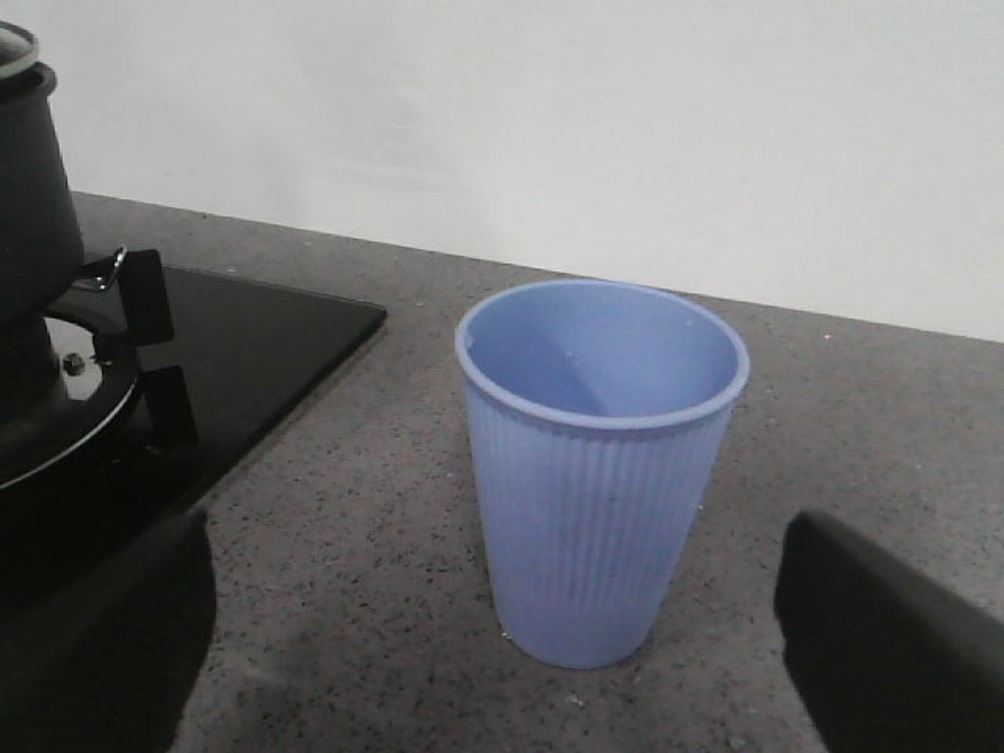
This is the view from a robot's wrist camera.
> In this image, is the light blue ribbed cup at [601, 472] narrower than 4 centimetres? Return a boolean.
false
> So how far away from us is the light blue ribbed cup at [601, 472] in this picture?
Roughly 192 millimetres.
